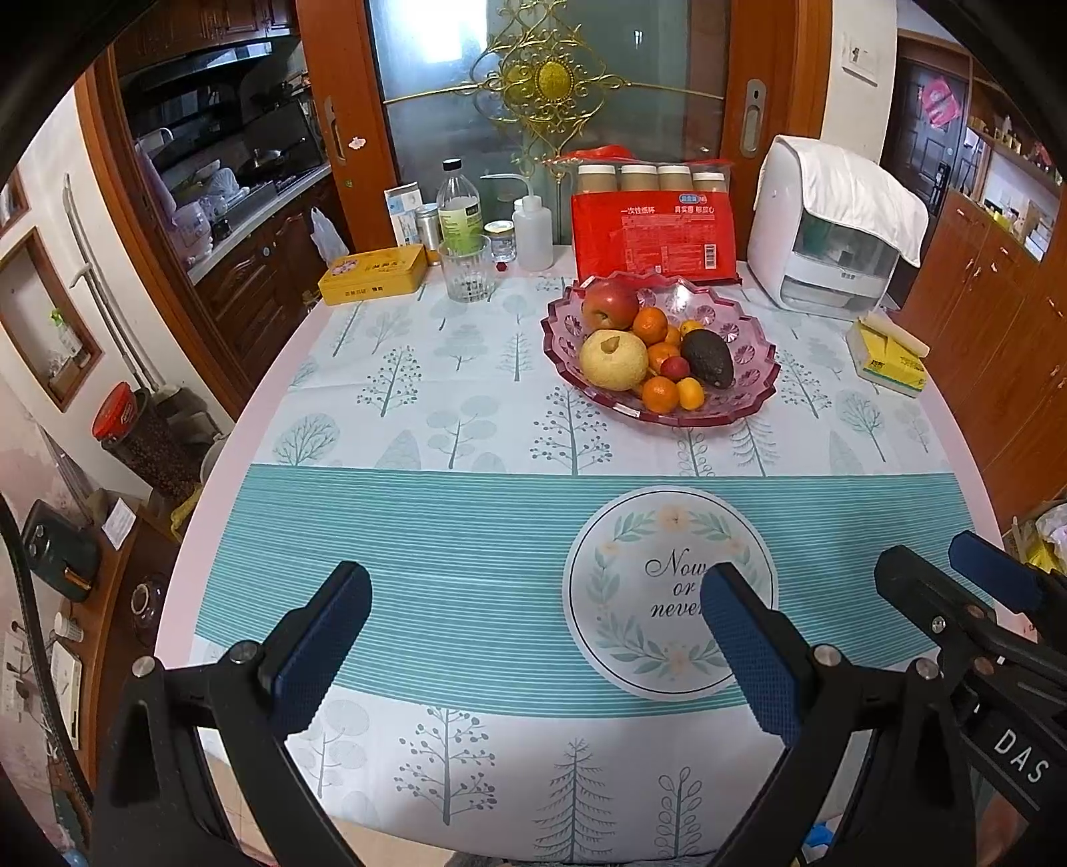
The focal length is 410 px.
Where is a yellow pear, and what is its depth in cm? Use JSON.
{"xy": [613, 359], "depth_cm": 39.7}
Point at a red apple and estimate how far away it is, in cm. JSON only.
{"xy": [613, 308], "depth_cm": 45.0}
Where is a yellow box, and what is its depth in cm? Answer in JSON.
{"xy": [398, 269], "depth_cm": 60.5}
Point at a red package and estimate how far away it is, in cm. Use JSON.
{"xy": [672, 233], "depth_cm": 53.0}
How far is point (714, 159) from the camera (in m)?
0.555
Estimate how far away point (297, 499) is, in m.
0.408
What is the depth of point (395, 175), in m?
0.615
